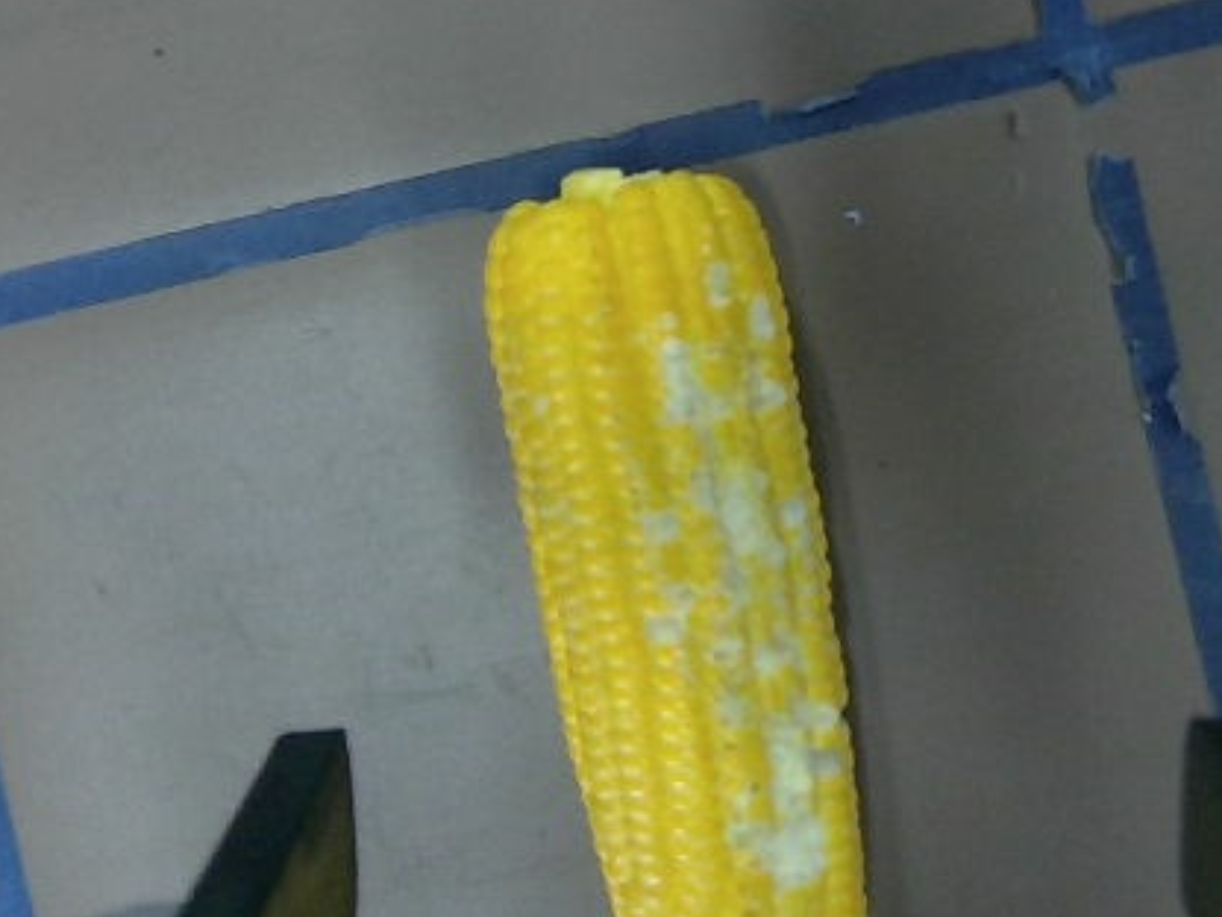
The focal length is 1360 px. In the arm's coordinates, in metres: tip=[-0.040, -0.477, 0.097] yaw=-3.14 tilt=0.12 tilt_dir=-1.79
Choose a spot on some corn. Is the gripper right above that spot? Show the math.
Corn: at (691, 589)
Going straight down, the gripper lands at: (718, 628)
Gap right in the image ~ -0.004 m
Gap up in the image ~ 0.006 m
Image right, in the arm's axes = (cos(yaw), sin(yaw)) = (cos(-3.14), sin(-3.14)) = (-1.000, -0.002)
Image up, in the arm's axes = (-sin(yaw), cos(yaw)) = (0.002, -1.000)
Move = gap right * image right + gap up * image up = -0.004 * (-1.000, -0.002) + 0.006 * (0.002, -1.000) = (0.004, -0.006) m
Goal = tip + move = (-0.040, -0.477) + (0.004, -0.006) = (-0.036, -0.483) m
Distance to move = sqrt(0.004**2 + (-0.006)**2) = 0.007 m
Lined up (within 0.02 m)? 0.007 < 0.02, so yes
